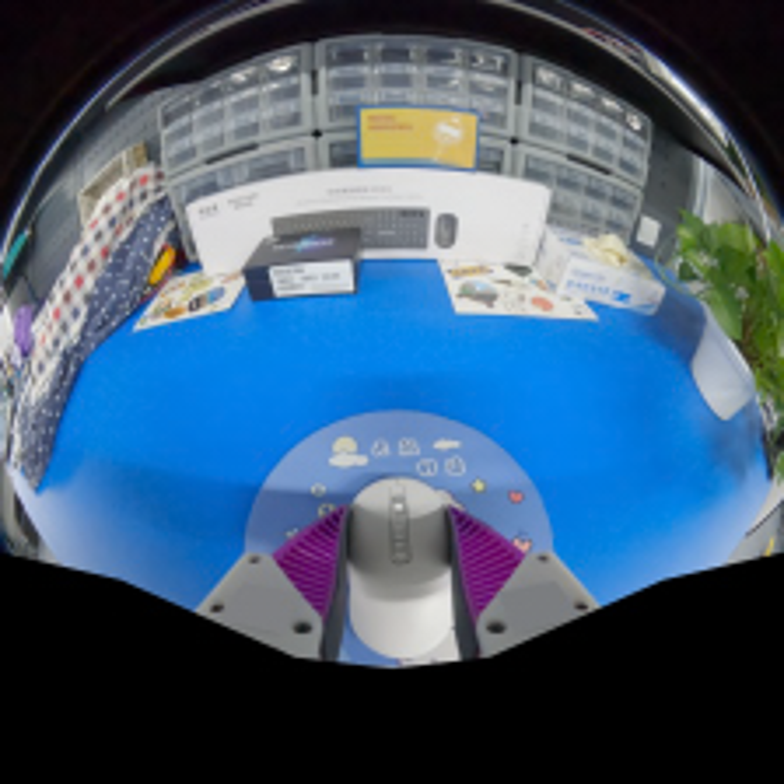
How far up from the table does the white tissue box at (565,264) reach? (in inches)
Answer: 2.7 inches
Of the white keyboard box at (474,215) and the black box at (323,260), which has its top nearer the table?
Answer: The black box
